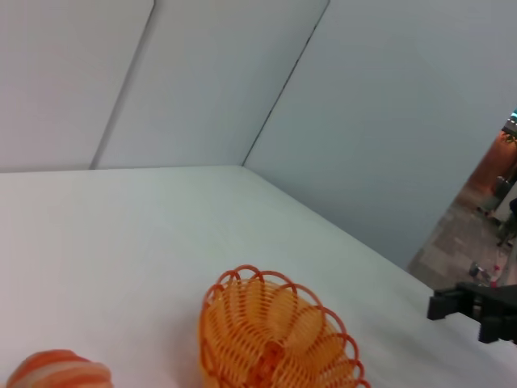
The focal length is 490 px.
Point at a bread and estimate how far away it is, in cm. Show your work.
Pixel: (56, 371)
Endpoints: (16, 368), (108, 368)
Span in the image = 108 - 16 = 92 px
True span ≈ 4.7 cm
Depth = focal length × true span / span in the image = 490 × 4.7 / 92 = 25.0 cm
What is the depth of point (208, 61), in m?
0.664
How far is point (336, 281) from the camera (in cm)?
66.9
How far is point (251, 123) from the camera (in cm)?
88.6
